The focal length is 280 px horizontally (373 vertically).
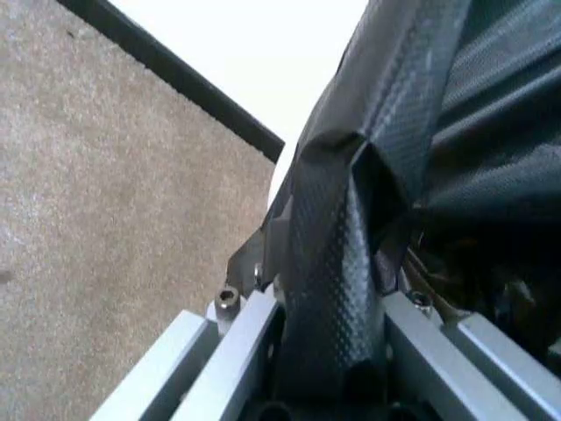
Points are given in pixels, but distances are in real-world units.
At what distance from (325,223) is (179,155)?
1.544 ft

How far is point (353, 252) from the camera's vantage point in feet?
0.213

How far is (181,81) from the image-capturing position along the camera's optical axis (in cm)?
50.3

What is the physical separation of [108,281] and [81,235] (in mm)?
56

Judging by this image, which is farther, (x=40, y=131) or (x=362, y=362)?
(x=40, y=131)

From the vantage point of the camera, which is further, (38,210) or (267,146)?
(267,146)

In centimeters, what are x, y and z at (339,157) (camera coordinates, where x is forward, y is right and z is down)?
(6.6, 1.4, -0.9)

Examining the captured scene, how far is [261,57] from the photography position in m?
0.459

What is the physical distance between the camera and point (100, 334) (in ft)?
1.179

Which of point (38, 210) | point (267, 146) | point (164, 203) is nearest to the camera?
point (38, 210)

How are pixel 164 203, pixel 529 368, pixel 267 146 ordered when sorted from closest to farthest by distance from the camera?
pixel 529 368 → pixel 164 203 → pixel 267 146

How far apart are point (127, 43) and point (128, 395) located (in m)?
0.506

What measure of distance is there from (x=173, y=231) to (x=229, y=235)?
0.103m

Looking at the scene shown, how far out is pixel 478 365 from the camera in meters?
0.071

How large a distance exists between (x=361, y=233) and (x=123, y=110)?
0.478m

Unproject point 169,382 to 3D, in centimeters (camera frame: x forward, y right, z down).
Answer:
(6.6, -2.5, 3.0)

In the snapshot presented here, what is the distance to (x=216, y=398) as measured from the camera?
6.0cm

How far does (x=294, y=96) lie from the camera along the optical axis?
19.99 inches

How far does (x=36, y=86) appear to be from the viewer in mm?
377

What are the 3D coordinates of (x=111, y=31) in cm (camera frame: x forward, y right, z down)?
(44.4, -26.1, -21.3)

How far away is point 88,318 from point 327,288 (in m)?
0.392

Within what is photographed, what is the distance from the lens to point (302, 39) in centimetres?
43.1

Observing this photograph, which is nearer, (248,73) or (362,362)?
(362,362)
